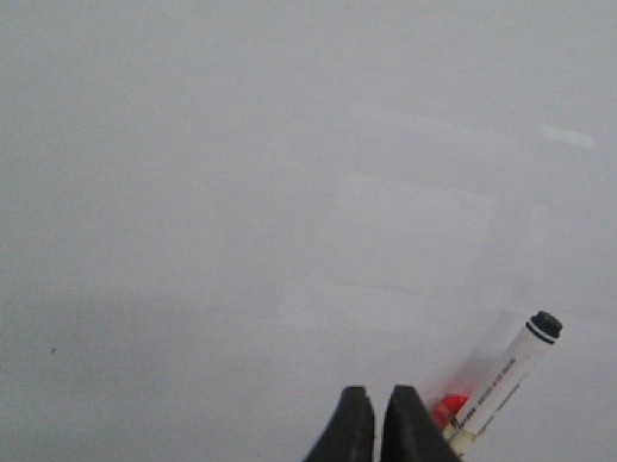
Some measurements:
| the marker seen at (538, 333) left/right from fingers (mm; count right as positive) | 71 |
| the whiteboard seen at (270, 205) left or right of hand | left |
| the marker seen at (538, 333) depth from viewpoint (mm) | 257 |
